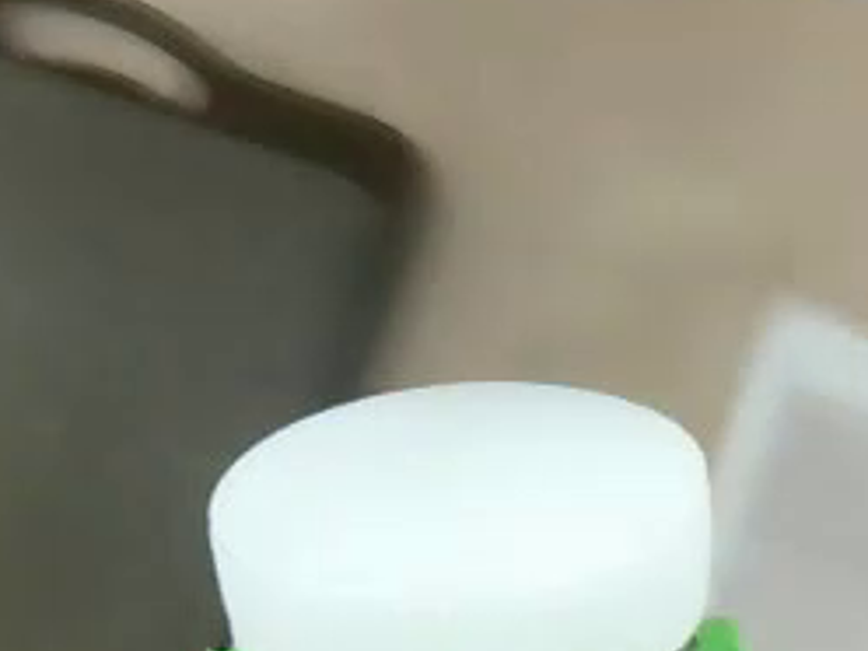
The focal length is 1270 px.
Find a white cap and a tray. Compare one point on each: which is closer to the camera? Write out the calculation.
White cap: pixel (463, 554), depth ≈ 12.0 cm
Tray: pixel (12, 288), depth ≈ 46.0 cm
Compare the depths: 12.0 < 46.0
Closer to the camera: white cap
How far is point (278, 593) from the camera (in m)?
0.12
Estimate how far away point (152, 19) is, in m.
0.42
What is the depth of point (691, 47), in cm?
44.2
